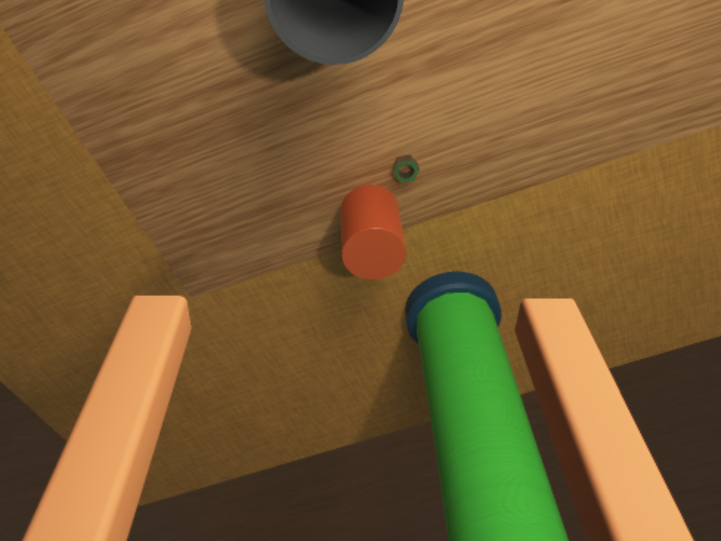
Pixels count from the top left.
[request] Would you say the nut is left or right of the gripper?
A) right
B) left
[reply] A) right
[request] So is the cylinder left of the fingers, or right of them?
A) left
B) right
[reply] B) right
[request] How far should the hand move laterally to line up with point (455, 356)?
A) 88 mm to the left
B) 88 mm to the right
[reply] B) 88 mm to the right
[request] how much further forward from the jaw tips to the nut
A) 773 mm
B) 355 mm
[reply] B) 355 mm
